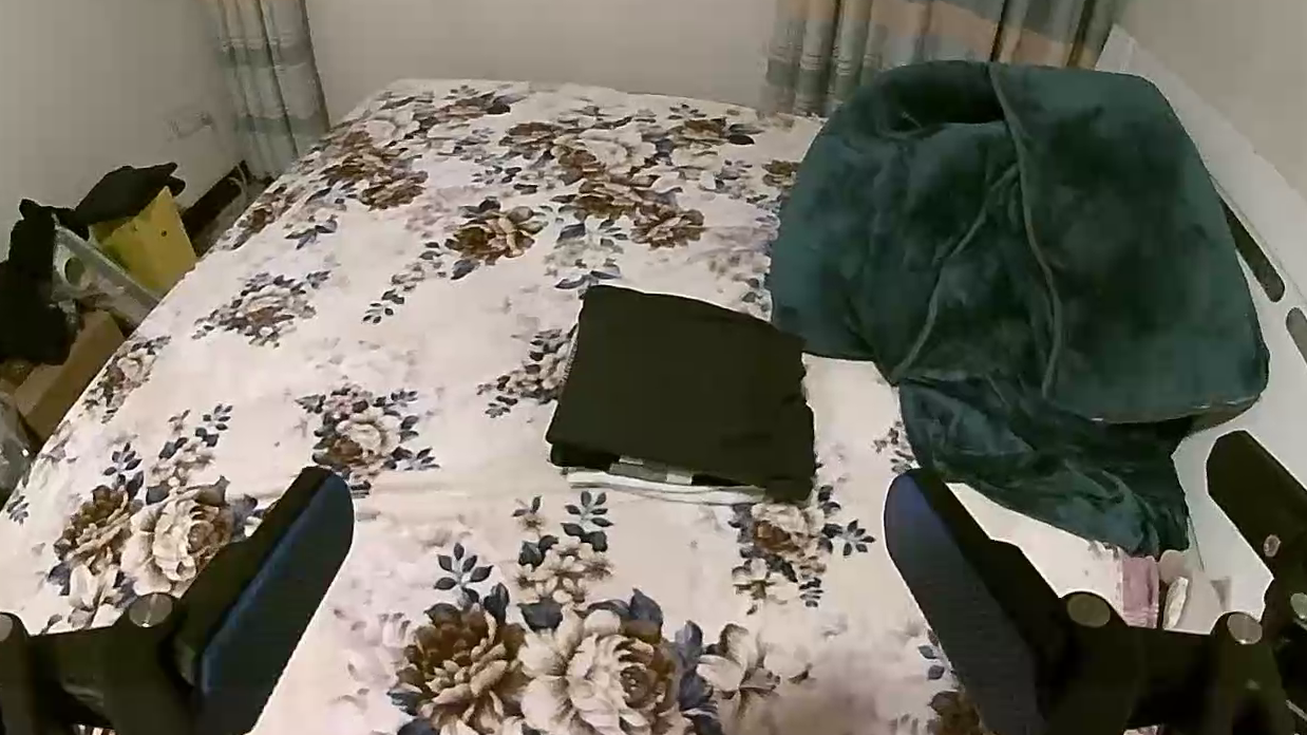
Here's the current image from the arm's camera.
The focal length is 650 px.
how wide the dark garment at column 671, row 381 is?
approximately 30.4 cm
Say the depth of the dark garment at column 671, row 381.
approximately 78.6 cm
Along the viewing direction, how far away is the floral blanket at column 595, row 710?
approximately 54.2 cm
